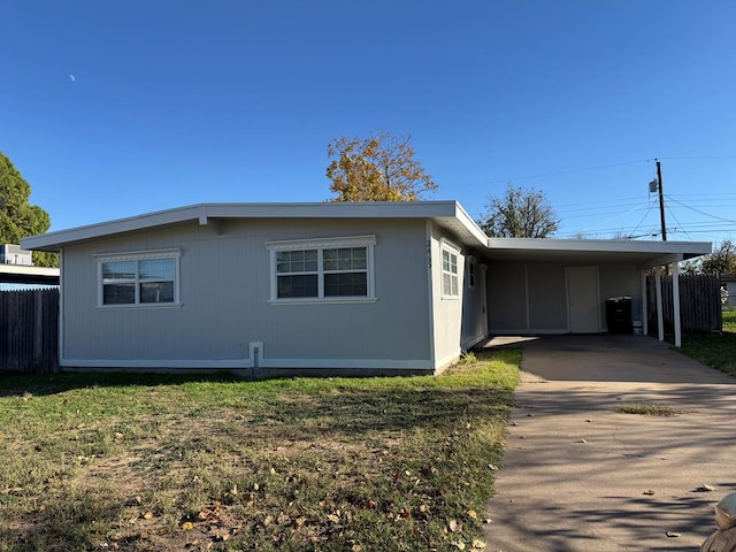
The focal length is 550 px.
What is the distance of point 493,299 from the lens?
1812 cm

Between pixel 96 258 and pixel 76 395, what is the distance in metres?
3.84

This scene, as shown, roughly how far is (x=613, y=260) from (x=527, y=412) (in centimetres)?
1121

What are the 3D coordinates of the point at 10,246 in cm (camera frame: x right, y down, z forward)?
(-1238, -102, 1908)

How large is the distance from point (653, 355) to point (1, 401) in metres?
11.9

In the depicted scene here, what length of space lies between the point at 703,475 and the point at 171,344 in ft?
30.6

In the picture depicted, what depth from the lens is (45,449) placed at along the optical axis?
5.51 metres

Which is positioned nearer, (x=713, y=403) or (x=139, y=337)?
(x=713, y=403)

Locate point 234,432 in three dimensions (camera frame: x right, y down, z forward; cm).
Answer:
(-143, 168, 588)

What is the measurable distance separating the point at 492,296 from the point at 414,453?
13.8 m

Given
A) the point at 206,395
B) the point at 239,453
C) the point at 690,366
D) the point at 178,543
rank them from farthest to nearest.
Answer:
the point at 690,366 → the point at 206,395 → the point at 239,453 → the point at 178,543

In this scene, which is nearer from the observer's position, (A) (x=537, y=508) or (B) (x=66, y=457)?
(A) (x=537, y=508)

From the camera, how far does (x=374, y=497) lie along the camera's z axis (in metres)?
3.90

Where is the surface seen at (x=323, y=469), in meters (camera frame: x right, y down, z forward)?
(-0.37, 1.61, 4.56)

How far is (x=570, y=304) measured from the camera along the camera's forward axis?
57.6 feet

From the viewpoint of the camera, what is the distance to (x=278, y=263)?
1017cm

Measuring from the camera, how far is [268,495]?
4004 mm

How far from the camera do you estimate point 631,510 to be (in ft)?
12.0

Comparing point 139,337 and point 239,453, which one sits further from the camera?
point 139,337

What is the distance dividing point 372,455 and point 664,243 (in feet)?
32.5

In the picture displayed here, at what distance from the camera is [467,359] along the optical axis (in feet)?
36.5

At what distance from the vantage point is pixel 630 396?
733 centimetres

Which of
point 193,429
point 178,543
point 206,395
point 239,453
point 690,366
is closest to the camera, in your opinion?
point 178,543
